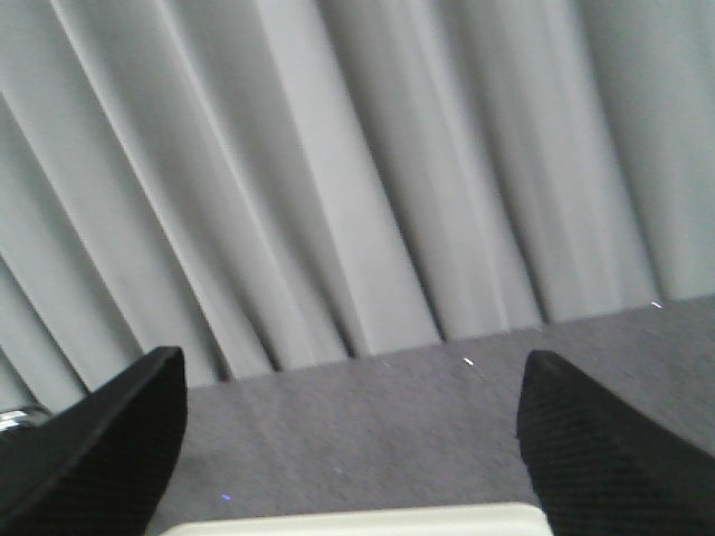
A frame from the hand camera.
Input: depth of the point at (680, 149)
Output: Around 579 mm
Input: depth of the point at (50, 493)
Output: Around 69 mm
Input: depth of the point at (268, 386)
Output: Around 760 mm
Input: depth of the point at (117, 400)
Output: Around 91 mm
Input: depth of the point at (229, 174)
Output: Around 695 mm
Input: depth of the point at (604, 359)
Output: Around 571 mm
